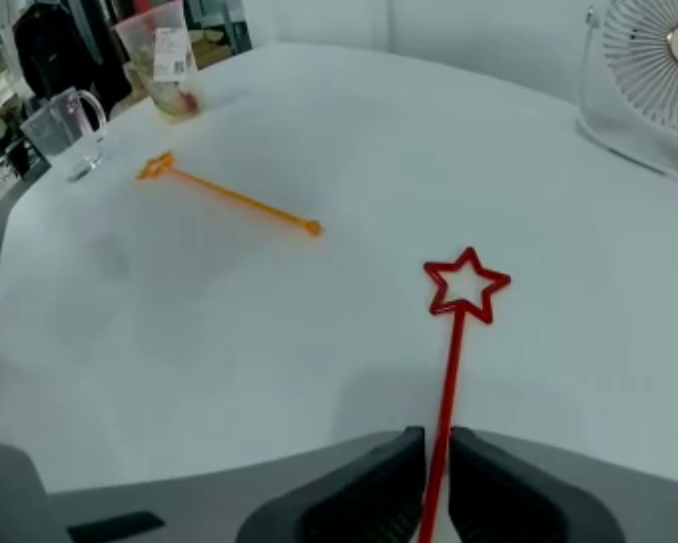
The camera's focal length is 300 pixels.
Operator: How much greater is the camera distance to the point at (296, 92) than to the point at (294, 152)?
Robot: 3.9 inches
Operator: What is the distance between the camera and the point at (503, 160)?
Robot: 8.0 inches
Operator: how much further is the point at (186, 304) than the point at (252, 474) from the cam
Robot: 1.9 inches
Operator: Distance of the point at (258, 372) from the lens?
Robot: 5.6 inches
Operator: Checking: how far is the point at (258, 372) from the point at (252, 474)?
Robot: 1.9 inches
Operator: What's the depth of the point at (613, 370) in this frame?
Robot: 3.7 inches
